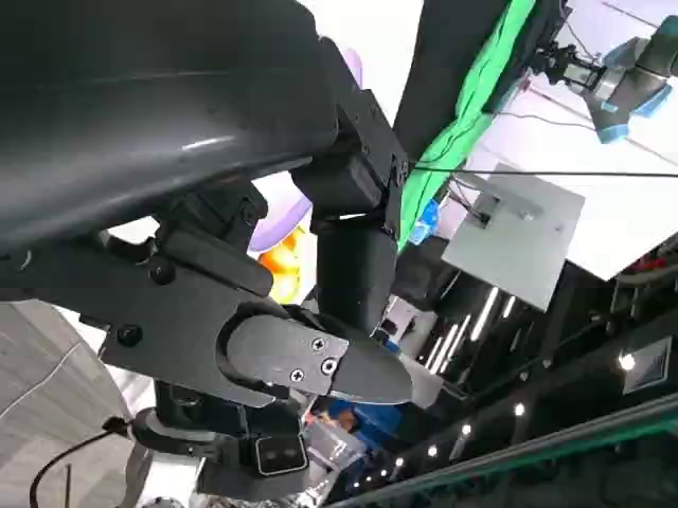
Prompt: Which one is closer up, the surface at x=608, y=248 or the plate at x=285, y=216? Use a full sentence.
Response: Between the plate at x=285, y=216 and the surface at x=608, y=248, the nearer to the camera turns out to be the plate at x=285, y=216.

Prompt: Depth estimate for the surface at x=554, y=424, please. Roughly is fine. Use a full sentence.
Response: Seen from the camera, the surface at x=554, y=424 lies at a depth of 10 feet.

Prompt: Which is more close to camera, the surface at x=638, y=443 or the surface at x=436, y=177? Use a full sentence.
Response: Depth-wise, of the surface at x=638, y=443 and the surface at x=436, y=177, the nearer is the surface at x=436, y=177.

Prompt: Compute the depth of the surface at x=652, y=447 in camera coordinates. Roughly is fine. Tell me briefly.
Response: The surface at x=652, y=447 is at a depth of 7 feet.

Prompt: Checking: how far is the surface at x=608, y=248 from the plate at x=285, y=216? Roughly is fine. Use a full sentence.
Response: A straight line from the surface at x=608, y=248 to the plate at x=285, y=216 would be 6 feet long.

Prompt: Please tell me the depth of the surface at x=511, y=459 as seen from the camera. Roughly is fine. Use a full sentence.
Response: In camera coordinates, the surface at x=511, y=459 has a depth of 10 feet.

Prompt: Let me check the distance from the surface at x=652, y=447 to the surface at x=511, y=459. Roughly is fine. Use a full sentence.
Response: The real-world distance between the surface at x=652, y=447 and the surface at x=511, y=459 is approximately 4 feet.

